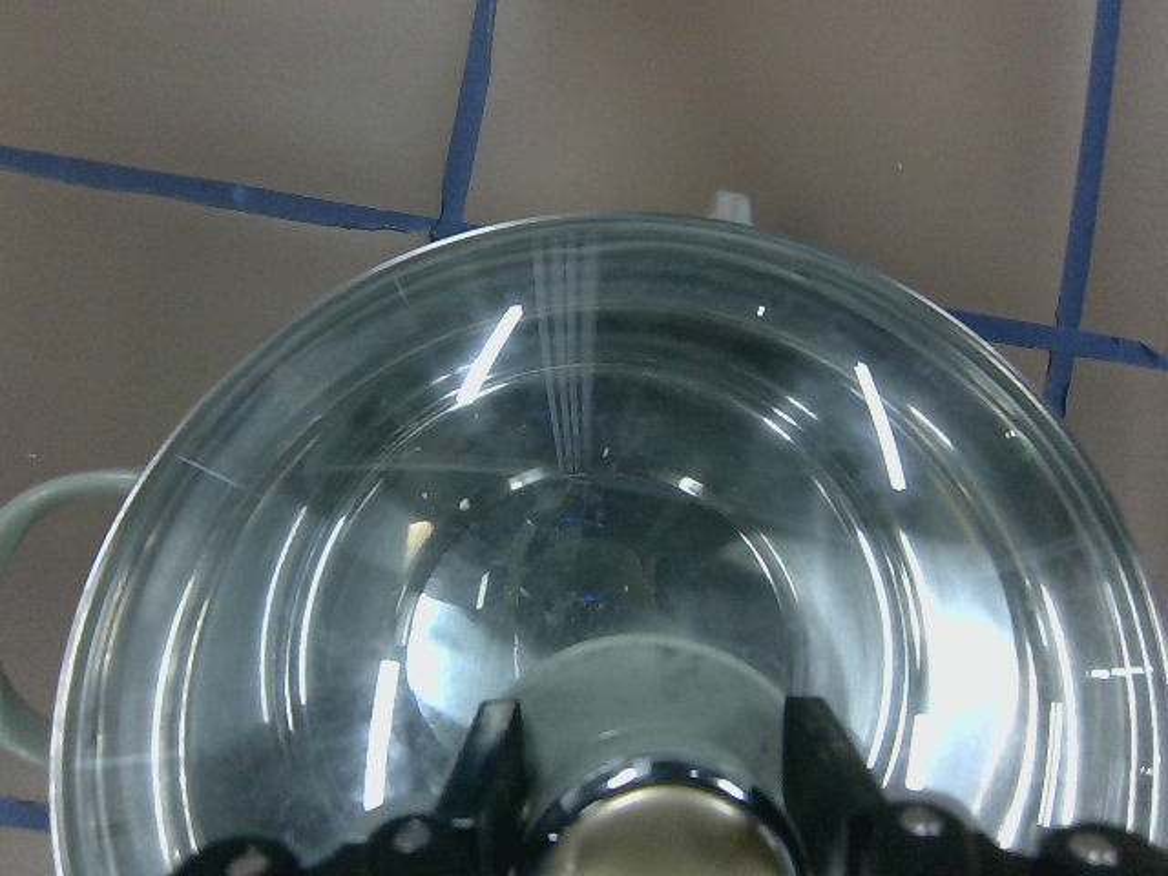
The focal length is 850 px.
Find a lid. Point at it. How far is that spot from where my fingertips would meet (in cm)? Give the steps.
Where the fingertips would meet: at (650, 743), depth ~ 16.0 cm
Lid: at (544, 437), depth ~ 26.8 cm
Ahead = object depth - fingertip depth = 26.8 - 16.0 = 10.8 cm
Right of the fingertips ~ -2.5 cm
Down from the fingertips ~ -5.8 cm
Straight-line distance = sqrt(ahead**2 + right**2 + down**2) = sqrt(10.8**2 + (-2.5)**2 + (-5.8)**2) = 12.5 cm
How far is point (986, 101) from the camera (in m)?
0.328
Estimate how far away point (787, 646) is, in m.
0.282
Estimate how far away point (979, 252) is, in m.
0.327
